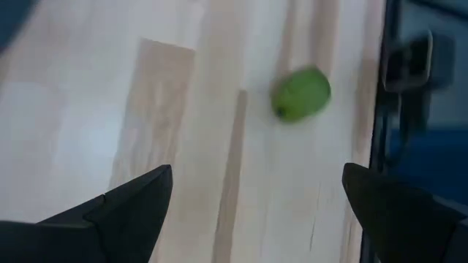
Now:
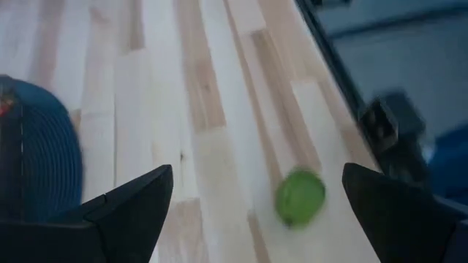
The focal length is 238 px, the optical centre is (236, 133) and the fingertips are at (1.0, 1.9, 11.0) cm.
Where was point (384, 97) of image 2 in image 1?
[435, 36]
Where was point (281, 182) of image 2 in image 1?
[285, 73]
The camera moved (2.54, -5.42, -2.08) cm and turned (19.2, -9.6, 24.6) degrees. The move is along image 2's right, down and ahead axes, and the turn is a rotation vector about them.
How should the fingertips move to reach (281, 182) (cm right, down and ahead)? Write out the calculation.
Match in image 1: (285, 73)
Lens distortion: small
Corrected for the turn = (285, 73) rotated by (-19.2, 9.6, -24.6) degrees = (311, 128)
Parallax in y = 128 - 182 = -54 px
Pixels from centre = 128 - 133 = -5 px
Depth = (focal length * move down - pixels from centre * move ahead) / parallax = (238 * (-5.42) - (-5) * (-2.08)) / (-54) = (-1289.96 - 10.4) / (-54) = -1300.36 / (-54) = 24.1 cm
Right of the camera = (x - centre x) * depth / focal length = (281 - 236) * 24.1 / 238 = 4.6 cm
Down from the camera = (y - centre y) * depth / focal length = (182 - 133) * 24.1 / 238 = 5.0 cm
Offset = (right, down, depth) - fingertips = (4.6, 5.0, 24.1) - (1.0, 1.9, 11.0) = (3.6, 3.1, 13.1) cm
Between the fingers? no
